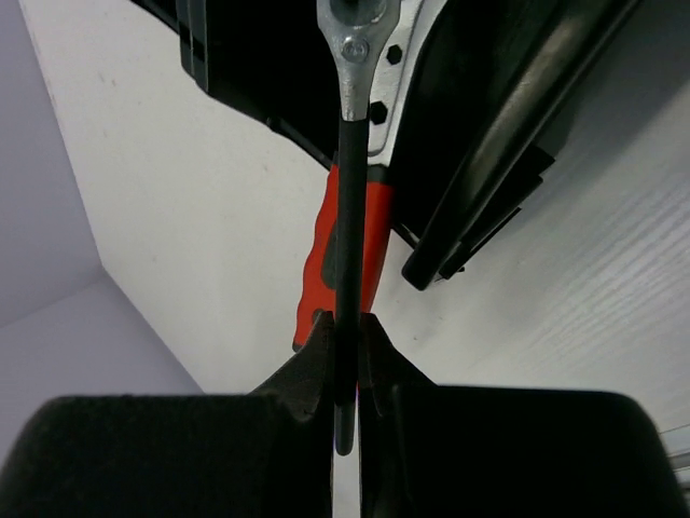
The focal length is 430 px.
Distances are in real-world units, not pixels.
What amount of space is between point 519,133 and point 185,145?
34.3 centimetres

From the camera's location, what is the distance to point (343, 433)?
127 mm

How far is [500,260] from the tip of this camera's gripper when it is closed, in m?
0.093

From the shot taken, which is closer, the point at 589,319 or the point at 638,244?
the point at 638,244

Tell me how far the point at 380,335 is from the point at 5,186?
75.0cm

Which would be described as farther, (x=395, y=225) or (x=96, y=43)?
(x=96, y=43)

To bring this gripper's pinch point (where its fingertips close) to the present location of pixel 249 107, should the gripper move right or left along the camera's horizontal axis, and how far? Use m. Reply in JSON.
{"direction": "left", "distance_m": 0.041}

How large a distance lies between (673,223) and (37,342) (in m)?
1.012

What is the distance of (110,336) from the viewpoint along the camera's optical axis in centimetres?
87.0

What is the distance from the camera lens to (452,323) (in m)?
0.244

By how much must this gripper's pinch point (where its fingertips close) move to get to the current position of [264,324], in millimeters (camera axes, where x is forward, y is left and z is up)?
(287, 86, -40)

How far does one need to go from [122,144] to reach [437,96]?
0.429m

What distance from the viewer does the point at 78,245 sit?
81.7 centimetres

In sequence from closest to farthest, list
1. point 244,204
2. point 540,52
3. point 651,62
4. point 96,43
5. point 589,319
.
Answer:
point 540,52 → point 651,62 → point 589,319 → point 244,204 → point 96,43

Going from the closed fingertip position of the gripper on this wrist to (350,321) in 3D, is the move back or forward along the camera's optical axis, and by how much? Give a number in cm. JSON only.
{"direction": "back", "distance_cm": 2.9}

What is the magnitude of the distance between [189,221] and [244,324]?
0.416ft

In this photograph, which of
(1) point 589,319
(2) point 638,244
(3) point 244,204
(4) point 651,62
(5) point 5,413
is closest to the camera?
(4) point 651,62

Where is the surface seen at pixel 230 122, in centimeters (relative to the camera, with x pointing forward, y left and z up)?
(30.6, 8.7, 10.1)

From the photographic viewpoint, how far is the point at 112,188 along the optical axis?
583 millimetres

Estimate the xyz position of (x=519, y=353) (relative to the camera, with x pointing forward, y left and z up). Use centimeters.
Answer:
(22.0, -8.8, -4.7)

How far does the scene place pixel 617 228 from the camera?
157mm

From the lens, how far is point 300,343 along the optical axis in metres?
0.206

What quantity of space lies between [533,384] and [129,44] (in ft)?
1.313

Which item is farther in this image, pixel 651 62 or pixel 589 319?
pixel 589 319

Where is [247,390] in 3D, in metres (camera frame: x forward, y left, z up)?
(0.587, 0.143, -0.178)

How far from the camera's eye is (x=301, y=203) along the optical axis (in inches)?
11.47

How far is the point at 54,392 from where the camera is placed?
785 millimetres
